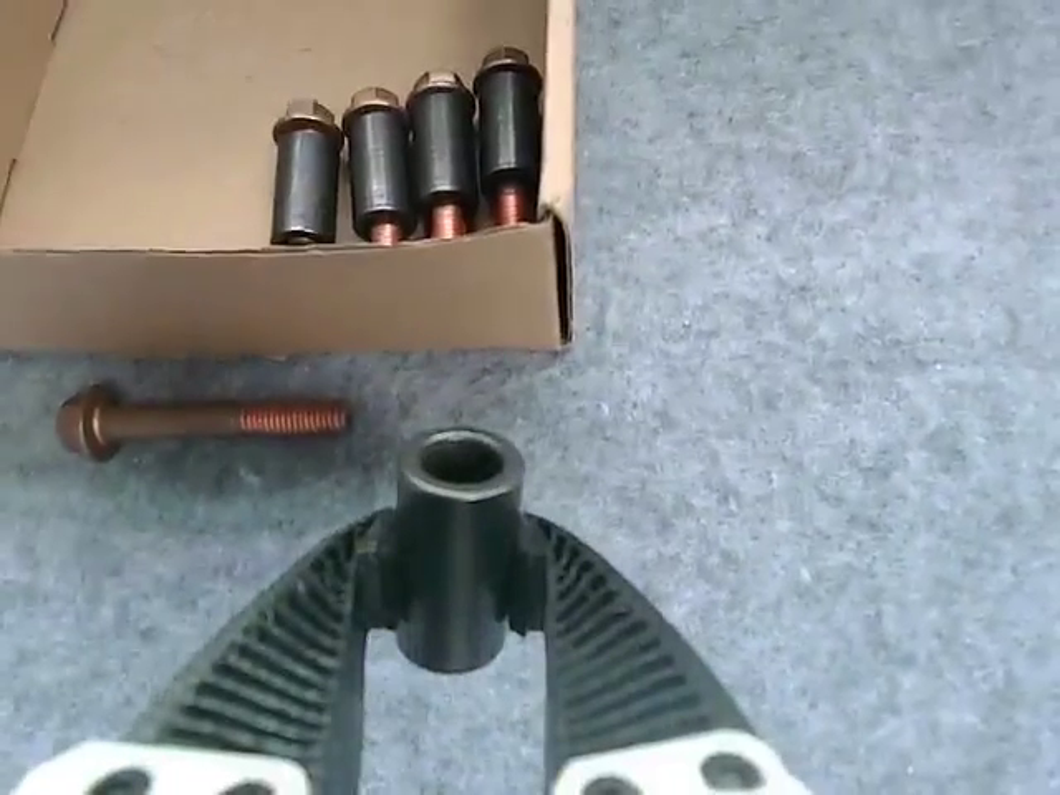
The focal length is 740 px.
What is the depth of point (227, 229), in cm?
22.1
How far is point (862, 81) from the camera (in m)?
0.248
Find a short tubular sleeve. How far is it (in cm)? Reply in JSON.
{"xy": [456, 549], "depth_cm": 10.8}
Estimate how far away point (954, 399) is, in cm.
20.4
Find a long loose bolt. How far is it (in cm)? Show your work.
Position in the image: (201, 419)
Endpoints: (57, 423), (348, 423)
Size in the image = 348 − 57 = 291 px
Real size ≈ 7.7 cm
Distance = focal length × real size ÷ size in the image = 740 × 7.7 ÷ 291 = 19.6 cm
